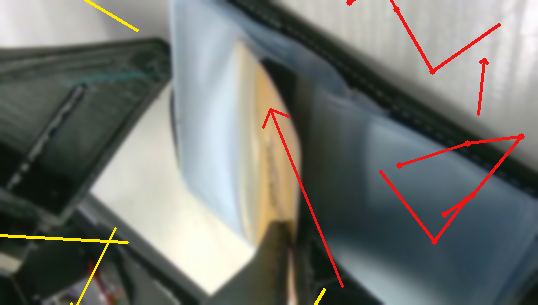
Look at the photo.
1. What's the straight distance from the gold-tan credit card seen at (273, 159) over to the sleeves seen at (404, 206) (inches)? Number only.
1.7
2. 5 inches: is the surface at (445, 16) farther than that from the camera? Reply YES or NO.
NO
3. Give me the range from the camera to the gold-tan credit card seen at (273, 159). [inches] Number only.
5.5
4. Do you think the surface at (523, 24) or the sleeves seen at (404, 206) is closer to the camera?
surface at (523, 24)
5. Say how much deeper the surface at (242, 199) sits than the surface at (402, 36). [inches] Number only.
2.7
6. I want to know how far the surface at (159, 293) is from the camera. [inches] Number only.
14.4
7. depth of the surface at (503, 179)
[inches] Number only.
3.7
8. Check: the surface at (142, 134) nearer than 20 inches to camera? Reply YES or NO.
YES
